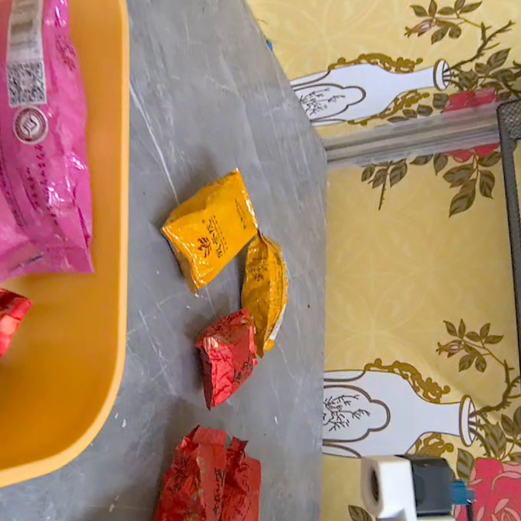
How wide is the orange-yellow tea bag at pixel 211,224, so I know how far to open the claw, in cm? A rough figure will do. About 6 centimeters, judging by the image.
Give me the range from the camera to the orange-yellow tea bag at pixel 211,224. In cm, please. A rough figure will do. That's 41 centimeters.
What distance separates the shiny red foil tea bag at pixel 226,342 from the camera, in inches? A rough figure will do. Somewhere near 17 inches.
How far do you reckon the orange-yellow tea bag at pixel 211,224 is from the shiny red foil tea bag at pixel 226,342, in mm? They're about 91 millimeters apart.
